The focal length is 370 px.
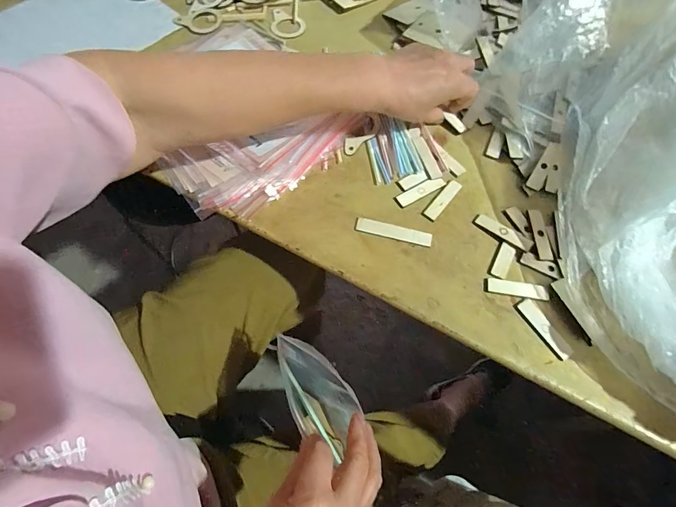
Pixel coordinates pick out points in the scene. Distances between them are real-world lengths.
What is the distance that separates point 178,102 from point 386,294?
0.807ft

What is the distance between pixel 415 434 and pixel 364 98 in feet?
2.00

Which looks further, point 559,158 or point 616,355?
point 559,158

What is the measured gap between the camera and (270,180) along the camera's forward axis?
0.39 m

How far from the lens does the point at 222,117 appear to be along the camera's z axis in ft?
1.02

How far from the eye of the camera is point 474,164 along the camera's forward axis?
16.94 inches

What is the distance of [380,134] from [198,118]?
214 millimetres

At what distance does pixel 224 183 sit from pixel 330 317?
0.78 meters

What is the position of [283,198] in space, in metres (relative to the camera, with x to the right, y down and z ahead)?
(-0.060, -0.061, 0.402)

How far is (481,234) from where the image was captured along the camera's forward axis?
0.39 m

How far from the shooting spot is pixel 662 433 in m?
0.31

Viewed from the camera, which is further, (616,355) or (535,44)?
(535,44)

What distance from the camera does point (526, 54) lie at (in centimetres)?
42.2

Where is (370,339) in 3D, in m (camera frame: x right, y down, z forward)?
(0.097, 0.253, 1.083)

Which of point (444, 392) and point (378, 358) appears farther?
point (378, 358)

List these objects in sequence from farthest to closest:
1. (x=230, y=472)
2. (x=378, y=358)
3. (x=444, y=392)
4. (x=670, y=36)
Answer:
1. (x=378, y=358)
2. (x=444, y=392)
3. (x=230, y=472)
4. (x=670, y=36)

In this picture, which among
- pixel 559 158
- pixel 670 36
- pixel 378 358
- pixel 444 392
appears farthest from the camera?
pixel 378 358

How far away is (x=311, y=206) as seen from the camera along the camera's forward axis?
400 millimetres

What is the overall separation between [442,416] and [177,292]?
0.61 metres

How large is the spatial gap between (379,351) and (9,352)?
924 mm

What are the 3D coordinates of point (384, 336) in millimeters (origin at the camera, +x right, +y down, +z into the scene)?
(137, 244, 1081)

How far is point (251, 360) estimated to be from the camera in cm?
50.8

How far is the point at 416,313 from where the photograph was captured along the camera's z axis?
0.35 metres
